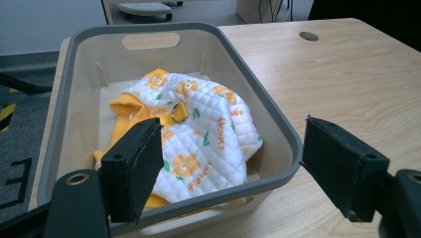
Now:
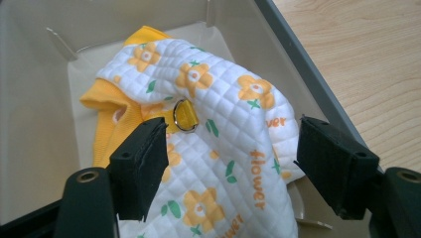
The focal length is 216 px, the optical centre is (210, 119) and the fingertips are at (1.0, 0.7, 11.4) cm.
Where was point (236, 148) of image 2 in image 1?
[210, 120]
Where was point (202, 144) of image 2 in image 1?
[189, 128]
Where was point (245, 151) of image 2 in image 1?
[215, 120]
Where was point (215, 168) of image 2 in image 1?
[197, 140]
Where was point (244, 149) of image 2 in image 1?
[214, 119]
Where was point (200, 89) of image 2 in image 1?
[191, 92]
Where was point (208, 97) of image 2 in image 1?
[195, 95]
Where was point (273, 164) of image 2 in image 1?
[230, 124]
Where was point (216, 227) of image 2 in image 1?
[194, 174]
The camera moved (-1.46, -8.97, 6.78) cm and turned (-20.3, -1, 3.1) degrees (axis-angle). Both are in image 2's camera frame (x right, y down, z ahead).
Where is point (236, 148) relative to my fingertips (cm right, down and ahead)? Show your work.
Same point in image 1: (210, 120)
Lens distortion: small
With the camera's turn undone = (210, 120) rotated by (20.3, 1, -3.1) degrees = (212, 40)
Disparity in y = 40 - 148 = -108 px
Pixels from centre = 40 - 119 = -79 px
Depth = (focal length * move down - pixels from centre * move ahead) / disparity = (216 * (-8.97) - (-79) * 6.78) / (-108) = (-1937.52 - (-535.62)) / (-108) = -1401.9 / (-108) = 13.0 cm
Right of the camera = (x - centre x) * depth / focal length = (236 - 210) * 13.0 / 216 = 1.6 cm
Down from the camera = (y - centre y) * depth / focal length = (148 - 119) * 13.0 / 216 = 1.7 cm
From the fingertips = (right, down, depth) - fingertips = (1.6, 1.7, 13.0) - (1.0, 0.7, 11.4) = (0.6, 1.0, 1.6) cm
Between the fingers? maybe
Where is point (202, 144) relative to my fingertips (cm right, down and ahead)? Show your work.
Same point in image 1: (189, 128)
Lens distortion: small
With the camera's turn undone = (189, 128) rotated by (20.3, 1, -3.1) degrees = (190, 50)
Disparity in y = 50 - 144 = -94 px
Pixels from centre = 50 - 119 = -69 px
Depth = (focal length * move down - pixels from centre * move ahead) / disparity = (216 * (-8.97) - (-69) * 6.78) / (-94) = (-1937.52 - (-467.82)) / (-94) = -1469.7 / (-94) = 15.6 cm
Right of the camera = (x - centre x) * depth / focal length = (202 - 210) * 15.6 / 216 = -0.6 cm
Down from the camera = (y - centre y) * depth / focal length = (144 - 119) * 15.6 / 216 = 1.8 cm
From the fingertips = (right, down, depth) - fingertips = (-0.6, 1.8, 15.6) - (1.0, 0.7, 11.4) = (-1.6, 1.1, 4.2) cm
Between the fingers? no
